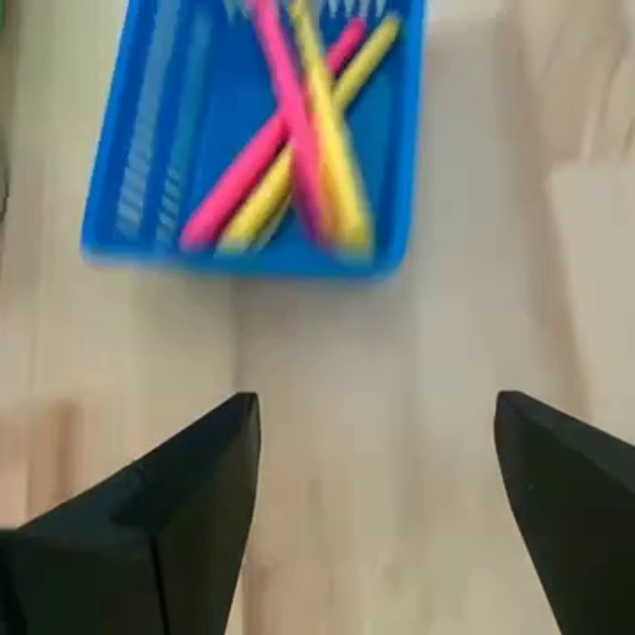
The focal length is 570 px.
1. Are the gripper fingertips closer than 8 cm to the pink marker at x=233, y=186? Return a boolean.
False
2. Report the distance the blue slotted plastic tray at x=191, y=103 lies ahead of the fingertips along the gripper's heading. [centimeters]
19 cm in the pointing direction.
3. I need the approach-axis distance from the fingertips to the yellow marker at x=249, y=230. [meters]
Estimated 0.14 m.
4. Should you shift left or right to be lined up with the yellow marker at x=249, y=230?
From what I can see, left.
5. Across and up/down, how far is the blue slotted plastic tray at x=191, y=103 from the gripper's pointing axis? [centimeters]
Go 8 cm left and 6 cm up.
